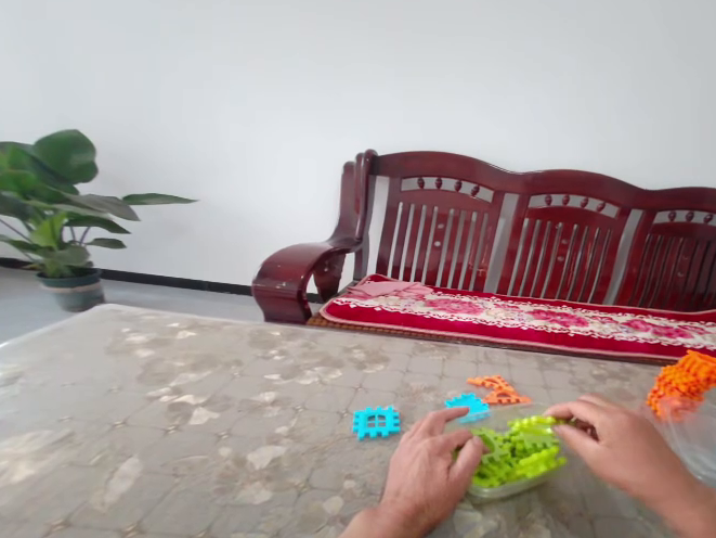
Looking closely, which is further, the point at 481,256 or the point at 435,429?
the point at 481,256

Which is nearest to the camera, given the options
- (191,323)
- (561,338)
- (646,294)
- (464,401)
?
(464,401)

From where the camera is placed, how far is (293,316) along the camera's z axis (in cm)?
98.3

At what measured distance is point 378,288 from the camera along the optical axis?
1240 mm

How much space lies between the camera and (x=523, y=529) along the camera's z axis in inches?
9.92

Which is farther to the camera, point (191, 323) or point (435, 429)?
point (191, 323)

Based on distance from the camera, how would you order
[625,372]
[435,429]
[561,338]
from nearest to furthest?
[435,429] → [625,372] → [561,338]

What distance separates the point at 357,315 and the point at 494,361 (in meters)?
0.504

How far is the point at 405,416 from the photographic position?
16.51 inches

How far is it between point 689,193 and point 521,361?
124.4cm

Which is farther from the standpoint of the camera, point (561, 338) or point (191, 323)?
point (561, 338)

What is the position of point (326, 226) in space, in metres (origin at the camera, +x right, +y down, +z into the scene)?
(-0.173, -0.349, 2.389)

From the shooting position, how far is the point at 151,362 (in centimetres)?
58.7

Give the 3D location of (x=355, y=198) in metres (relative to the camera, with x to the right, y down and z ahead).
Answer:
(0.004, -0.336, 1.362)

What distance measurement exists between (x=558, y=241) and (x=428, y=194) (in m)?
0.564

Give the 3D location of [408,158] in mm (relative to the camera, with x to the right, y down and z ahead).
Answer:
(194, -532, 1322)

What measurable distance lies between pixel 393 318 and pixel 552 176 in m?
0.943

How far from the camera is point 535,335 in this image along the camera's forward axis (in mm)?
833

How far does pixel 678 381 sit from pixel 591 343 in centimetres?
46.7

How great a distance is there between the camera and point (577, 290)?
3.930ft

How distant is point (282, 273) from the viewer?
95.8 cm

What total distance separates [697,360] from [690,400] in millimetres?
77

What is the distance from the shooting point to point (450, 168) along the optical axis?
128.3 centimetres
